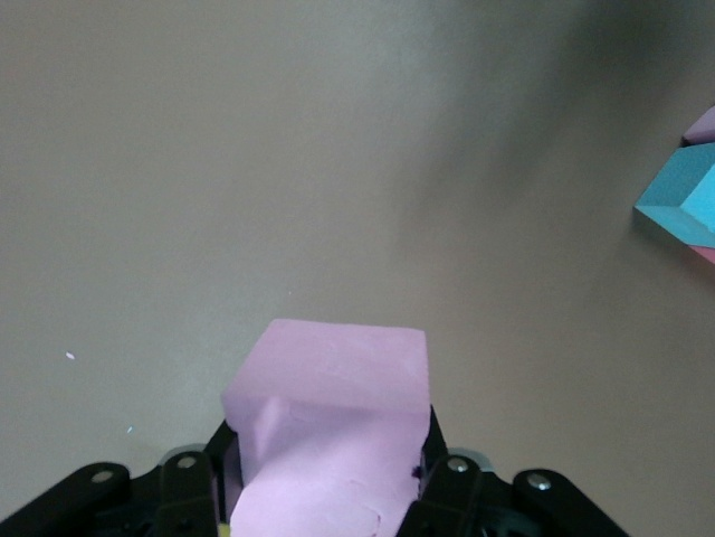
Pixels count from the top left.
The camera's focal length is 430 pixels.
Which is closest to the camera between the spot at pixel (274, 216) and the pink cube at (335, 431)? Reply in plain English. Going with the pink cube at (335, 431).
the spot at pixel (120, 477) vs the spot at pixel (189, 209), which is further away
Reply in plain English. The spot at pixel (189, 209) is deeper.
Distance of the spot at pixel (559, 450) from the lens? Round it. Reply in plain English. 42 cm from the camera.
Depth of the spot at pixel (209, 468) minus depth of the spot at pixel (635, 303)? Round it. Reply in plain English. Depth difference is -28 cm.
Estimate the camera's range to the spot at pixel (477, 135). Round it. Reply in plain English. Roughly 37 cm from the viewpoint.
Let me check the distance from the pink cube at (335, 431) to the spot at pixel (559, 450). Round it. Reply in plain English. Just about 38 cm.
